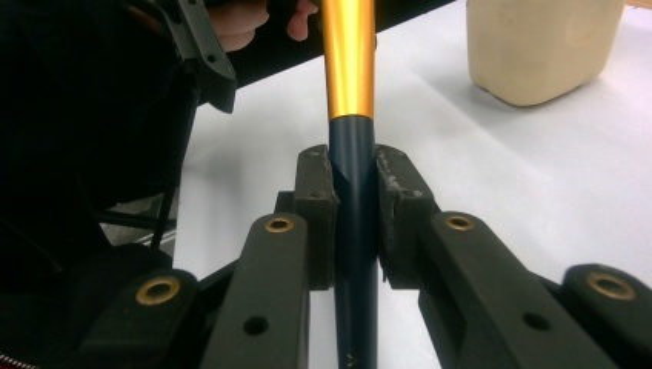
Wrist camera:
I need to know: is the point at (140, 223) nearer the camera than the point at (555, 113) is? True or false?
False.
Is the point at (335, 26) farther from the camera than the point at (408, 128)? True or false?
False.
Find the real distance, not the image one, between the point at (335, 26) and the point at (575, 343). I need it in mm.
91
Which is nearer to us in this shot, the point at (575, 343) or the point at (286, 116)?
point at (575, 343)
For this image, determine the depth of the point at (234, 171). I need it in mm.
339
